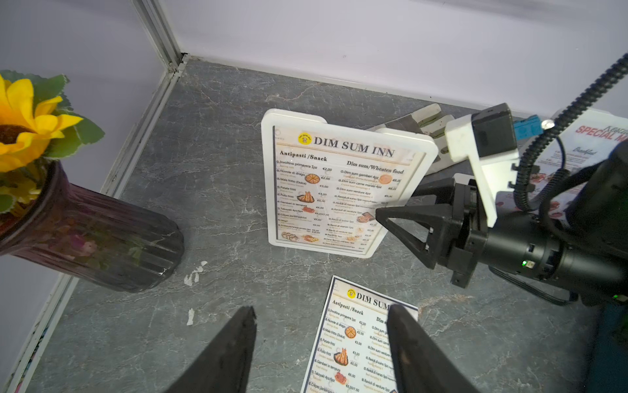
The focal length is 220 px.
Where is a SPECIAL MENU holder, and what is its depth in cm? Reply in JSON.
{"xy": [337, 172], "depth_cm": 23.9}
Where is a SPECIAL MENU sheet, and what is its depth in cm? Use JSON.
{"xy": [350, 364], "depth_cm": 30.8}
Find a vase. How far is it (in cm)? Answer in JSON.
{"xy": [108, 242], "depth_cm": 24.3}
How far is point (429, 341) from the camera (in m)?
0.07
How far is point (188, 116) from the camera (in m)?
0.44
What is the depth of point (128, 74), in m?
0.43
